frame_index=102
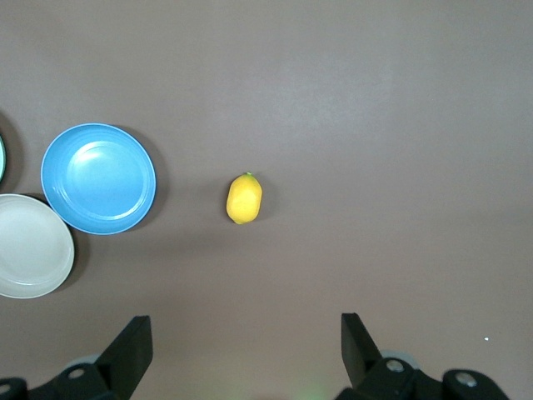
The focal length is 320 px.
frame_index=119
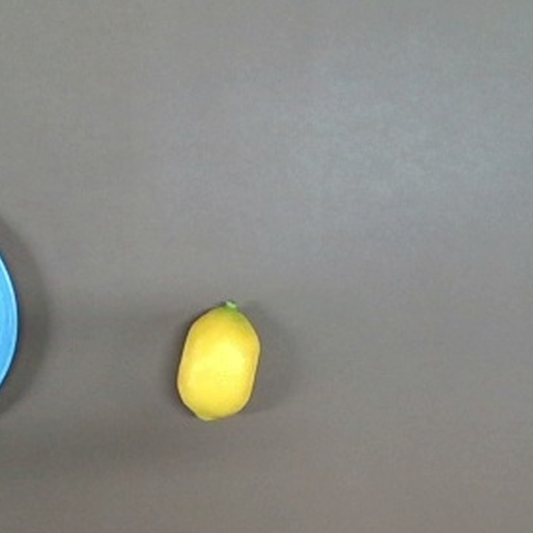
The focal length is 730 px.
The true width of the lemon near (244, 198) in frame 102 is 2.2 inches.
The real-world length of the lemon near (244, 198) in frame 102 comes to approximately 3.5 inches.
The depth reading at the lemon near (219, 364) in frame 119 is 20.4 inches.
